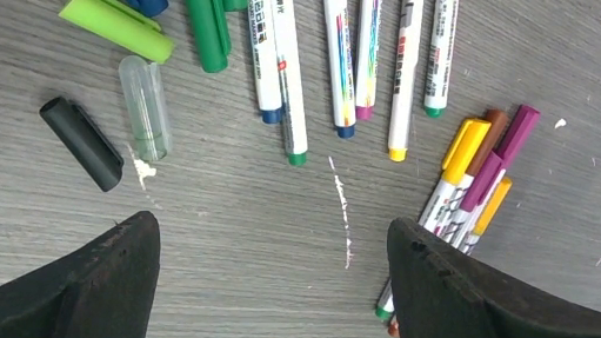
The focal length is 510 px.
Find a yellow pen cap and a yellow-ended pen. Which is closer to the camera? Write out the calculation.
Yellow pen cap: at (502, 187), depth ≈ 33.0 cm
Yellow-ended pen: at (475, 127), depth ≈ 29.6 cm
Comparison: 29.6 < 33.0
Closer to the camera: yellow-ended pen
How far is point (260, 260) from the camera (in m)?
0.276
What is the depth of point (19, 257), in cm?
21.6
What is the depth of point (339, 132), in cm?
25.6
